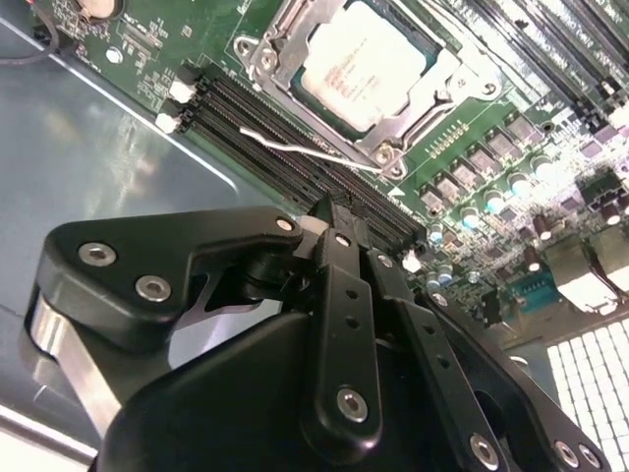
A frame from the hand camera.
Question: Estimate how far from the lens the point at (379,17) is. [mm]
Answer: about 150 mm

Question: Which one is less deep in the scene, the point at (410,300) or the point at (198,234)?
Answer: the point at (198,234)

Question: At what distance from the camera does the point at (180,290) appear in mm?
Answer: about 72 mm

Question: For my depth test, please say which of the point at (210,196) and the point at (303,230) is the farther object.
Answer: the point at (210,196)

